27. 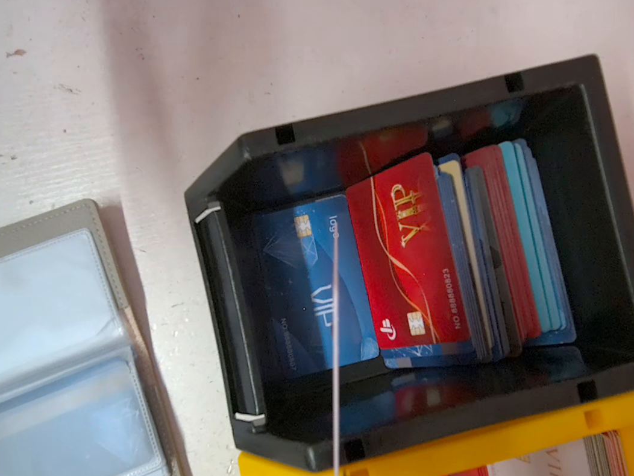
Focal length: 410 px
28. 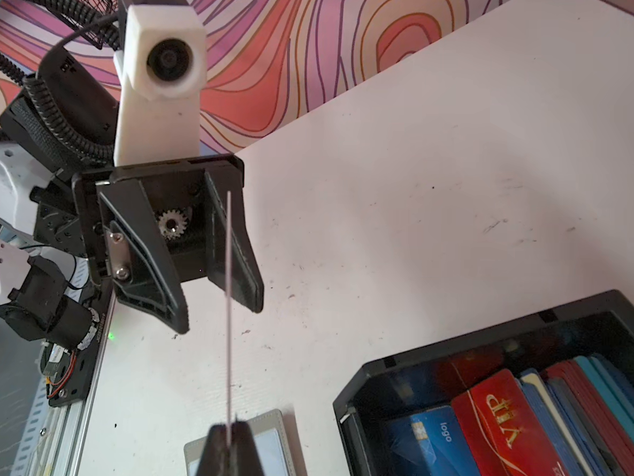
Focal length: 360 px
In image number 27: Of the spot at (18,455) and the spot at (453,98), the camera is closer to the spot at (453,98).
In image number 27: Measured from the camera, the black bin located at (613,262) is 15.6 cm away.
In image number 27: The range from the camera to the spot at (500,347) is 18.3 cm.
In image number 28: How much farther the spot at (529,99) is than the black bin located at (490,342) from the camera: 20.5 cm.
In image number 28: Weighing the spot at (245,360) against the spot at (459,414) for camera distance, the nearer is the spot at (459,414).
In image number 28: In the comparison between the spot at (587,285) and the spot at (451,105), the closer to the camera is the spot at (587,285).
